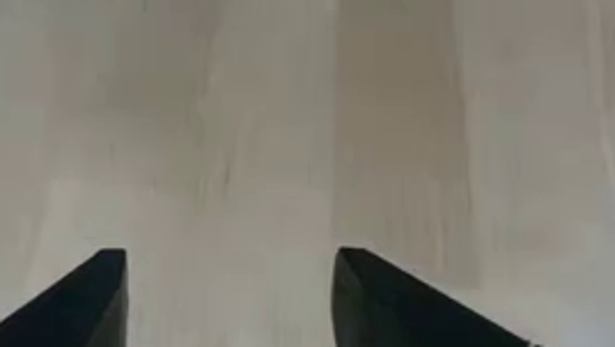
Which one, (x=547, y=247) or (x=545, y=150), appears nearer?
(x=547, y=247)

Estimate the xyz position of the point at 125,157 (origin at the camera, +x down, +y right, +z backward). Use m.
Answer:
(-0.006, -0.063, -0.252)

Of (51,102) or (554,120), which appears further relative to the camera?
(554,120)

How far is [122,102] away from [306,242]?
0.274 feet

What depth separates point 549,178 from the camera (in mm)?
275

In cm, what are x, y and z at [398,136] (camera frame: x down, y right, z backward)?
(-1.3, 3.1, -27.5)

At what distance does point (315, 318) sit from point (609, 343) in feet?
0.292

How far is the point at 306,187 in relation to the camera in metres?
0.258

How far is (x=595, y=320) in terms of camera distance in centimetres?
25.0

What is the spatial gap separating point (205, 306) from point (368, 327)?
0.470ft

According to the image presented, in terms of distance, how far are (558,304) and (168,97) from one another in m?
0.145

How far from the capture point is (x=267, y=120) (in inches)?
10.61

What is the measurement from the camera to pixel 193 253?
0.237 meters

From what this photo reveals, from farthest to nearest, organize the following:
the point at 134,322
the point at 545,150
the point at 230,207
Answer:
the point at 545,150 → the point at 230,207 → the point at 134,322

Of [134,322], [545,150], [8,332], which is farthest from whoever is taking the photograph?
[545,150]

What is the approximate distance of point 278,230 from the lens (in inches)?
9.73

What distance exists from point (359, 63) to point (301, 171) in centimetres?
5.4

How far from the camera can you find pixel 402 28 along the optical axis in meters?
0.302

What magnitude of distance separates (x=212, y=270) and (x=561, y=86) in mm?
152

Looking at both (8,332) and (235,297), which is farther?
(235,297)

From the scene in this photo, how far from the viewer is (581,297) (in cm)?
25.3

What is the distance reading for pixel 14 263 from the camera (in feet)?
0.738

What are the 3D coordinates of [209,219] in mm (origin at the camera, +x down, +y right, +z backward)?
(15, -33, -245)
